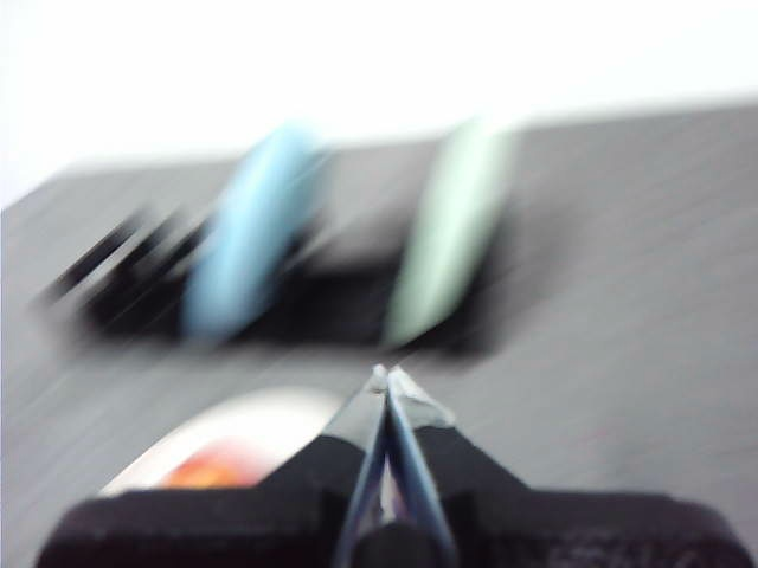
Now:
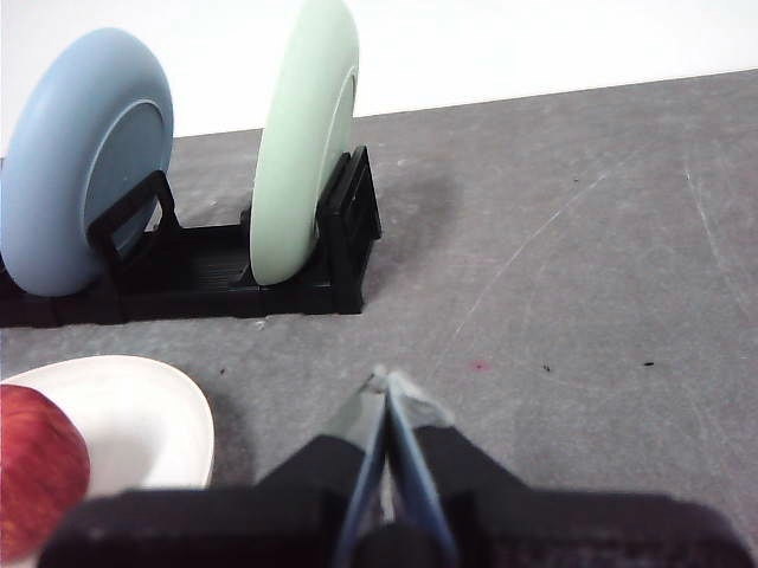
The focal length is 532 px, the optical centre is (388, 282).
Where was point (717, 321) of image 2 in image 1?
out of view
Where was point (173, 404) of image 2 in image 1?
hidden
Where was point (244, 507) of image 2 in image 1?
on the gripper
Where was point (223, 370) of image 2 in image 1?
hidden
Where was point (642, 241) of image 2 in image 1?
out of view
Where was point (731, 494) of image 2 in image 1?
out of view
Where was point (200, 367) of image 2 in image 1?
hidden
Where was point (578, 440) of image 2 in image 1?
hidden
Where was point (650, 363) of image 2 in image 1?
out of view
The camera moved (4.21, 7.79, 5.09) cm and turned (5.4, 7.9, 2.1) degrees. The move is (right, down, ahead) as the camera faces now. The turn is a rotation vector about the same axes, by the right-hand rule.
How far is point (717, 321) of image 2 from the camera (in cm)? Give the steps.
In image 1: out of view, so can't triangulate
Depth: about 30.8 cm
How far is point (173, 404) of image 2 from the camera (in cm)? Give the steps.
In image 1: hidden, so can't triangulate
Depth: about 29.4 cm
